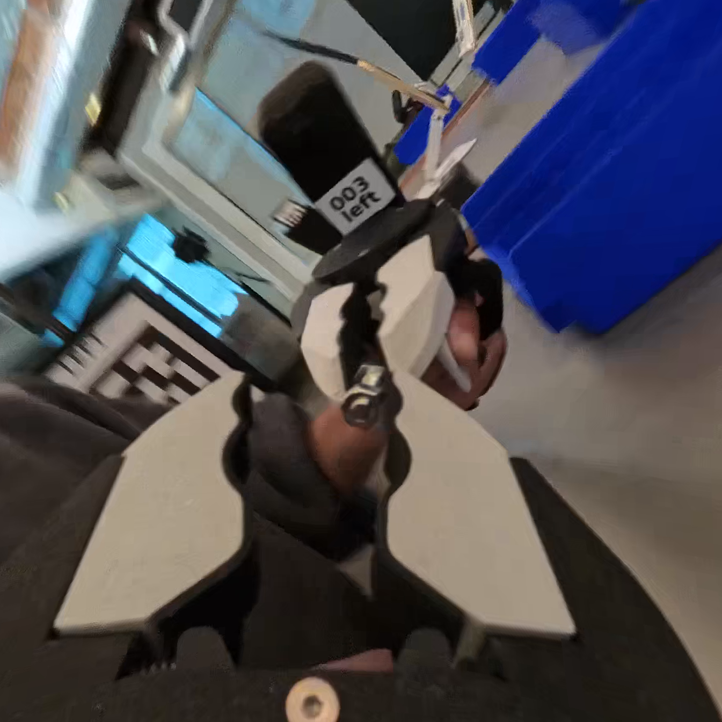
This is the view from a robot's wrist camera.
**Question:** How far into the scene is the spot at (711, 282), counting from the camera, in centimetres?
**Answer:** approx. 30 cm

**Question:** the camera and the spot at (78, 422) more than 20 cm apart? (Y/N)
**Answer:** Y

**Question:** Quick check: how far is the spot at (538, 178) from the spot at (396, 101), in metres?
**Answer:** approx. 2.93 m

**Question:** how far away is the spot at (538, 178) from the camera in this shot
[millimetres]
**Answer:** approx. 480 mm

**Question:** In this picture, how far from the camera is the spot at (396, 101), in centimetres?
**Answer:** approx. 303 cm

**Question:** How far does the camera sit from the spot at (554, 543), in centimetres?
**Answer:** approx. 7 cm

